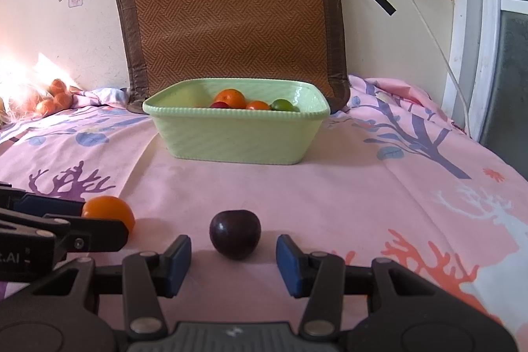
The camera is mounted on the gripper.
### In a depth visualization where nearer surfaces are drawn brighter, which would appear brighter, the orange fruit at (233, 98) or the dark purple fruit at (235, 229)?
the dark purple fruit

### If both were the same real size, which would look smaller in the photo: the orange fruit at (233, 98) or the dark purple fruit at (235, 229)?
the orange fruit

